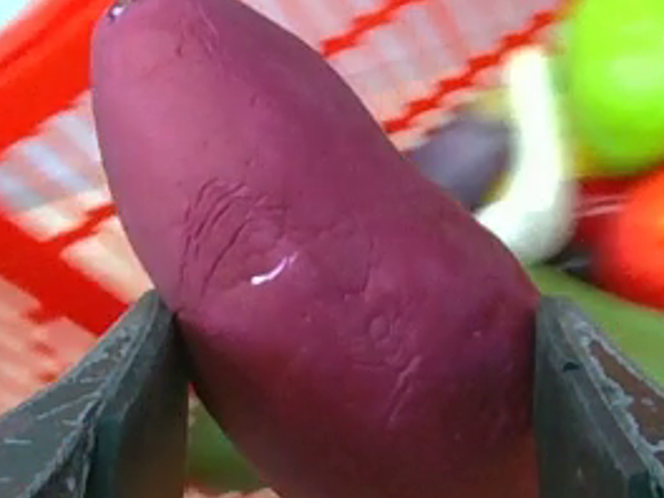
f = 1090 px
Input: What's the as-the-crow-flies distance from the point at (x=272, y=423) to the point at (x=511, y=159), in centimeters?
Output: 29.4 centimeters
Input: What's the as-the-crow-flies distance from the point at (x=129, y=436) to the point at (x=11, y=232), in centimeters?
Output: 30.9 centimeters
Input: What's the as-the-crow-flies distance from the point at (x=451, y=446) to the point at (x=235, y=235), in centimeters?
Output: 3.7 centimeters
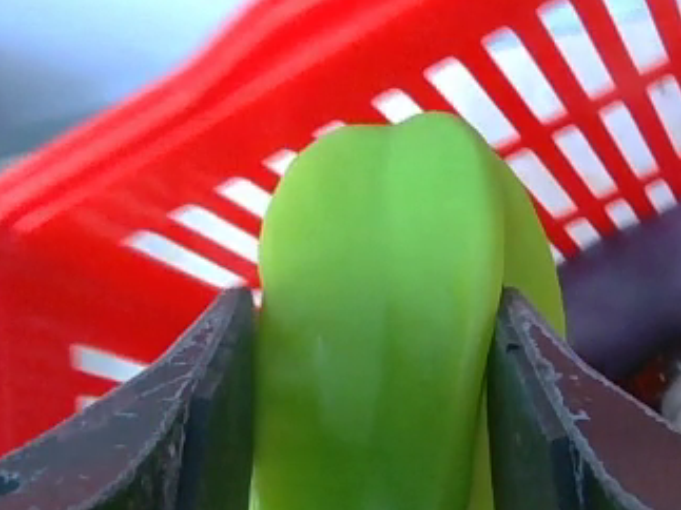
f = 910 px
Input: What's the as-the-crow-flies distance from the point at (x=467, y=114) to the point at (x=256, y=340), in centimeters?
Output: 11.7 centimeters
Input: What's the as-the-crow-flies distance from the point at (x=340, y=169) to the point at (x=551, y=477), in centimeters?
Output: 6.9 centimeters
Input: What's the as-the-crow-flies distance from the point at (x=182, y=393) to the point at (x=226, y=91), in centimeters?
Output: 12.5 centimeters
